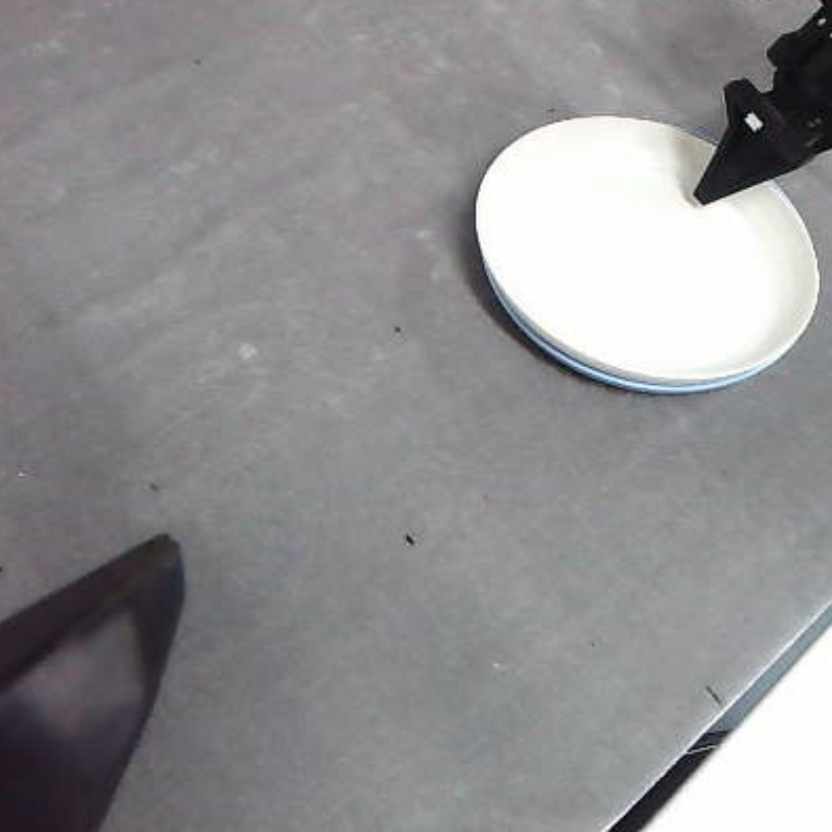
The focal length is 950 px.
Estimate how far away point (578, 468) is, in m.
0.49
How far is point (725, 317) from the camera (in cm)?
54.9
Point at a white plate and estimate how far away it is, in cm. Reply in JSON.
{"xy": [662, 293], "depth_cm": 55.2}
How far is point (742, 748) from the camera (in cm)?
43.0
